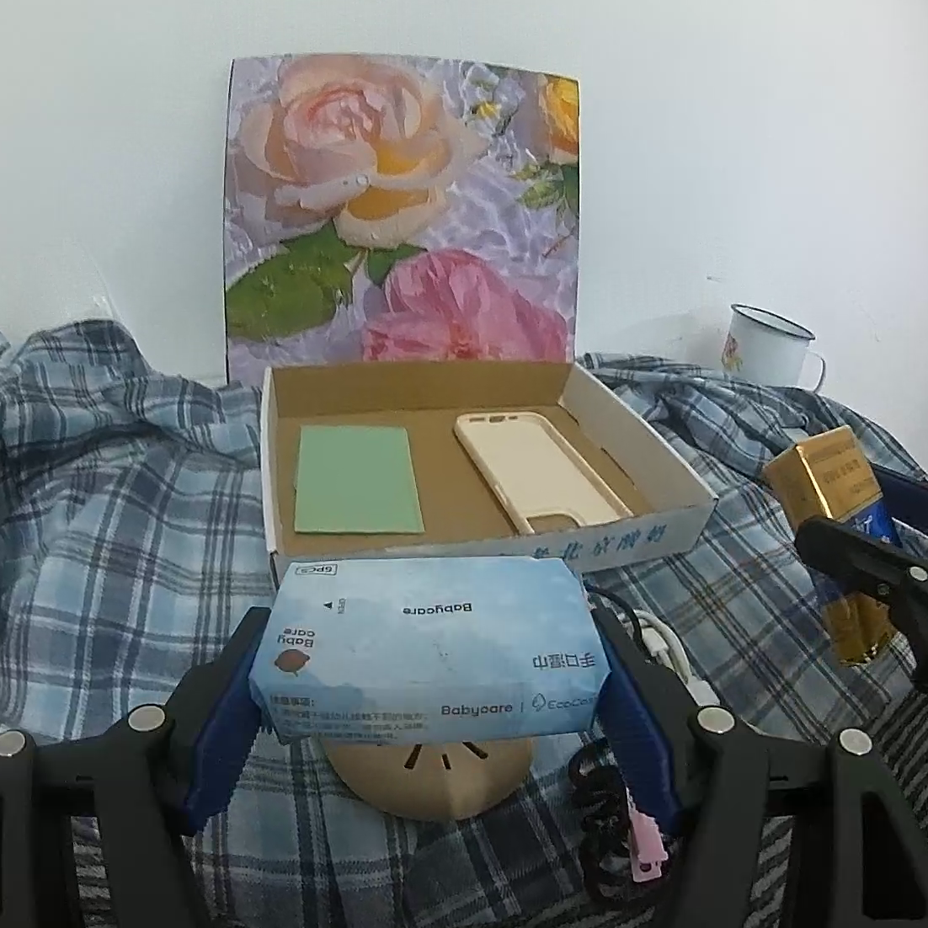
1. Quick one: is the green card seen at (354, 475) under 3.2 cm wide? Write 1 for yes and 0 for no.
0
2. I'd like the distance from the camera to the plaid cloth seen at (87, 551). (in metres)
0.213
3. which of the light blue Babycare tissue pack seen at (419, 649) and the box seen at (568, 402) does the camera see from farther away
box
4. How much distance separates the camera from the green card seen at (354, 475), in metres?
0.299
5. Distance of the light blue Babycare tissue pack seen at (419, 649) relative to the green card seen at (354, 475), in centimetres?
20.9
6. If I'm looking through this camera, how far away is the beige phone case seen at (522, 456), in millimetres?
342
